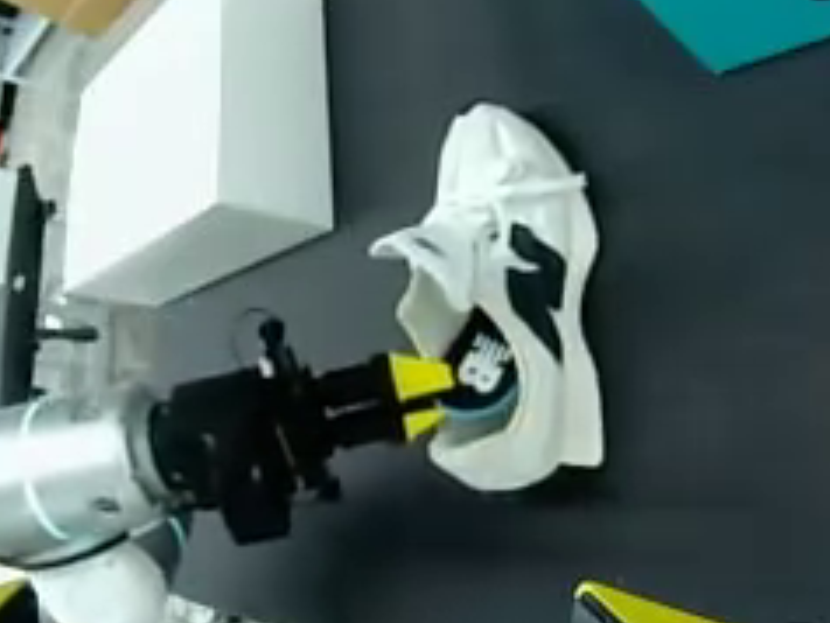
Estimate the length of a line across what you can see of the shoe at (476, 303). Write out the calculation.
Real size ≈ 13.5 cm
Endpoints: (404, 325), (586, 271)
Size in pixels = sqrt((586 - 404)^2 + (325 - 271)^2) = 190 px
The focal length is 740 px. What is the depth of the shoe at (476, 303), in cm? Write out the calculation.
Distance from the camera = focal length * real size / size in pixels = 740 * 13.5 / 190 = 52.6 cm
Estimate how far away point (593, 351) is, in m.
0.497
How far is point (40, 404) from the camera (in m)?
0.486
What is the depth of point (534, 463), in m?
0.464
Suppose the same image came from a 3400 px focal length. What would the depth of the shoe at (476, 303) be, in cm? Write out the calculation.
Distance from the camera = focal length * real size / size in pixels = 3400 * 13.5 / 190 = 241.6 cm
